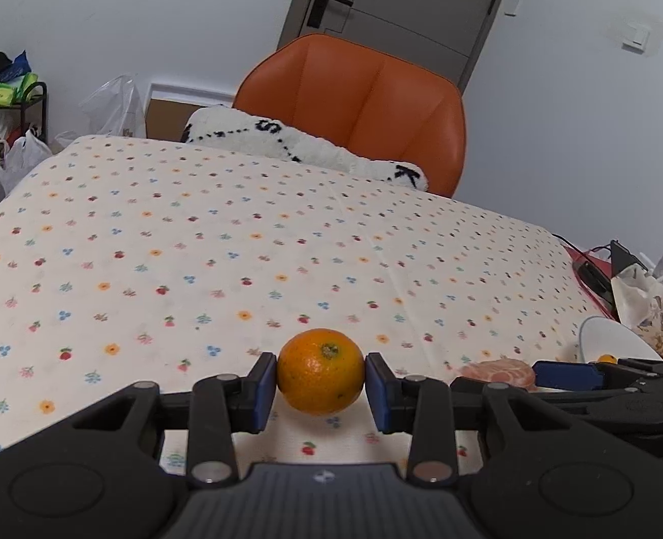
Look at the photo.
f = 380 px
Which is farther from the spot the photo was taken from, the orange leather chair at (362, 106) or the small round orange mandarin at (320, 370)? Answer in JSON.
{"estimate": "orange leather chair"}
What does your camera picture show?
It shows an orange citrus fruit held between two gripper fingers at a table with a patterned cloth, with an orange-brown chair behind it.
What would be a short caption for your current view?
Gripper holding an orange citrus fruit
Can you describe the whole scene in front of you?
My gripper is holding a small orange citrus fruit between its two fingers, above a table with a pale cloth patterned with tiny flowers and fruit. Behind the table is an orange-brown chair with a fluffy white item on it, and beyond that are a grey door and pale walls. On the right, part of another dark gripper is visible near a pinkish object and a white bowl or plate.
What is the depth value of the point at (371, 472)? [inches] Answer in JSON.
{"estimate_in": 2.4}
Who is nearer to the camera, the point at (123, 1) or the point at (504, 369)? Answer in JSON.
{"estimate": "point at (504, 369)"}
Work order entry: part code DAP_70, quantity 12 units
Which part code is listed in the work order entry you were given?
DAP_70
